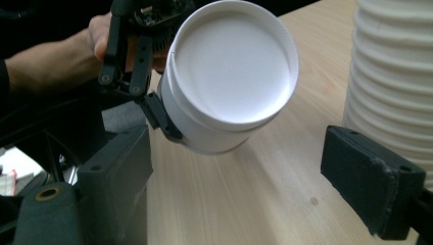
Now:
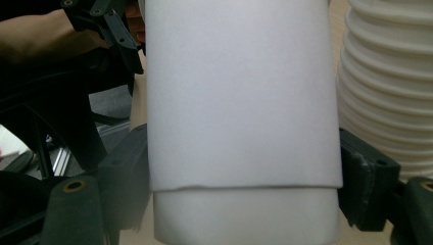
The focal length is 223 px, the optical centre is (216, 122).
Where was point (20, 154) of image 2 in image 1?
[35, 176]
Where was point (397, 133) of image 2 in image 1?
[413, 143]
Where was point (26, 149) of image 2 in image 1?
[40, 171]
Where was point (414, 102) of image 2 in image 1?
[427, 115]
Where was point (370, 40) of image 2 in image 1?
[379, 59]
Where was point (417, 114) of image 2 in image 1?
[431, 126]
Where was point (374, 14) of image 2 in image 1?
[381, 37]
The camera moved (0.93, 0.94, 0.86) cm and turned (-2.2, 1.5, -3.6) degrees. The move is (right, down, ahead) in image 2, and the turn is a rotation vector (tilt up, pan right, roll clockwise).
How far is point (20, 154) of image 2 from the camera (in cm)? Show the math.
Same point in image 1: (35, 176)
Lens distortion: small
Without the rotation = (35, 176) rotated by (2.2, -1.5, 3.6) degrees = (24, 156)
Parallax in x = 24 - 20 = 4 px, too small to triangulate
Depth by eye ≈ 105.4 cm
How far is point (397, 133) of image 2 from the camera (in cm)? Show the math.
Same point in image 1: (413, 143)
Lens distortion: small
Without the rotation = (413, 143) rotated by (2.2, -1.5, 3.6) degrees = (401, 146)
Parallax in y = 146 - 133 = 13 px
Pixels from centre = 146 - 122 = 24 px
Depth = (focal length × move down - pixels from centre × move ahead) / parallax = (223 × 0.94 - 24 × 0.86) / 13 = (209.62 - 20.64) / 13 = 188.98 / 13 = 14.5 cm
